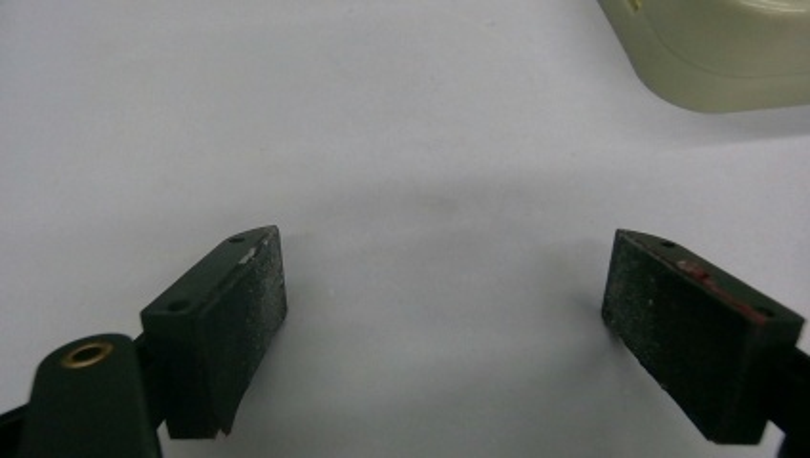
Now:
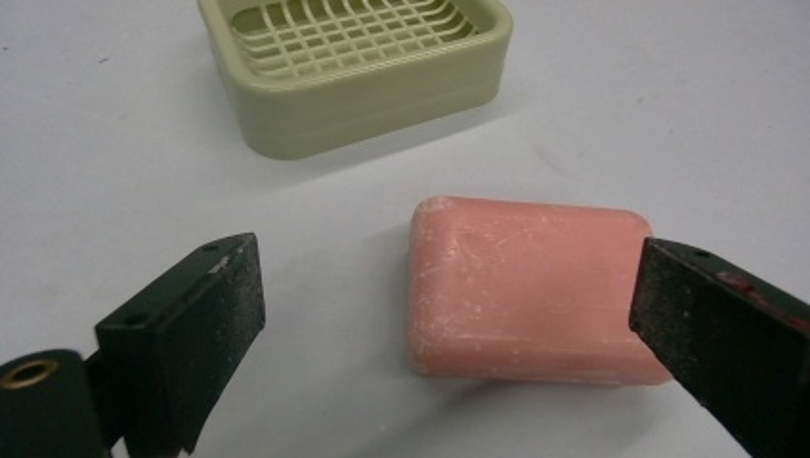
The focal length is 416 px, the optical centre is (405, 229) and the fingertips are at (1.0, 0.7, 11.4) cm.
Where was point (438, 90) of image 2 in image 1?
out of view
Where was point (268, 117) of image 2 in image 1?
[735, 49]
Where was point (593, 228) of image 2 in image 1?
out of view
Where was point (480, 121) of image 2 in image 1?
out of view
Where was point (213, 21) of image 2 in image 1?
out of view
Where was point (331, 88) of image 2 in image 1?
out of view
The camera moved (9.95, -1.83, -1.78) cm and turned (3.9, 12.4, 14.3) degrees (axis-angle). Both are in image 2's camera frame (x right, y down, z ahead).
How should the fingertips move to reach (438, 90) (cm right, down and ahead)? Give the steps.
In image 1: out of view, so can't triangulate
Depth ≈ 17.4 cm
Right of the camera = (x − centre x) × depth ÷ focal length = (438 − 405) × 17.4 ÷ 416 = 1.4 cm
Down from the camera = (y − centre y) × depth ÷ focal length = (90 − 229) × 17.4 ÷ 416 = -5.8 cm
From the fingertips = (right, down, depth) − fingertips = (1.4, -5.8, 17.4) − (1.0, 0.7, 11.4) = (0.4, -6.5, 6.0) cm
Between the fingers? no
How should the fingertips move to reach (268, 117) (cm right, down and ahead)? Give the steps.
In image 1: (735, 49)
Lens distortion: small
Without the rotation = (735, 49) rotated by (-3.9, -12.4, -14.3) degrees = (561, 46)
Parallax in x = 561 − 268 = 293 px
Pixels from centre = 561 − 405 = 156 px
Depth = (focal length × move right − pixels from centre × move ahead) ÷ parallax = (416 × 9.95 − 156 × (-1.78)) ÷ 293 = (4139.2 − (-277.68)) ÷ 293 = 4416.88 ÷ 293 = 15.1 cm
Right of the camera = (x − centre x) × depth ÷ focal length = (268 − 405) × 15.1 ÷ 416 = -5.0 cm
Down from the camera = (y − centre y) × depth ÷ focal length = (117 − 229) × 15.1 ÷ 416 = -4.1 cm
From the fingertips = (right, down, depth) − fingertips = (-5.0, -4.1, 15.1) − (1.0, 0.7, 11.4) = (-6.0, -4.8, 3.7) cm
Between the fingers? no
